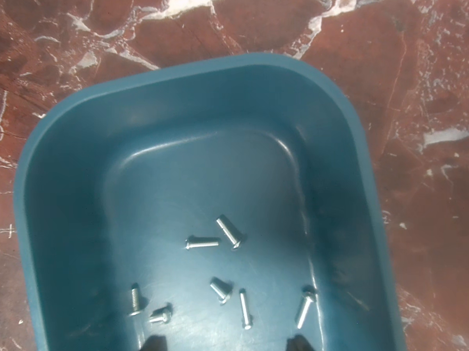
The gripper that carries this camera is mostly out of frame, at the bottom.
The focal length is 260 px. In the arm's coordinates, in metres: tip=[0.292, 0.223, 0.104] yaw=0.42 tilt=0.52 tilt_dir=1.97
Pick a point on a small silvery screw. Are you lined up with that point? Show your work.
Small silvery screw: at (243, 292)
Where the gripper would land: (225, 284)
Offset right in the picture ≈ 0.013 m
Offset up in the picture ≈ -0.006 m
Picture right, in the arm's axes = (cos(yaw), sin(yaw)) = (cos(0.42), sin(0.42)) = (0.913, 0.408)
Picture up, in the arm's axes = (-sin(yaw), cos(yaw)) = (-0.408, 0.913)
Move = offset right × picture right + offset up × picture up = 0.013 × (0.913, 0.408) + (-0.006) × (-0.408, 0.913) = (0.014, 0.000) m
Target = tip + move = (0.292, 0.223) + (0.014, 0.000) = (0.306, 0.223) m
Distance to move = √(0.014² + 0.000²) = 0.014 m
Lined up (within 0.02 m)? 0.014 < 0.02, so yes
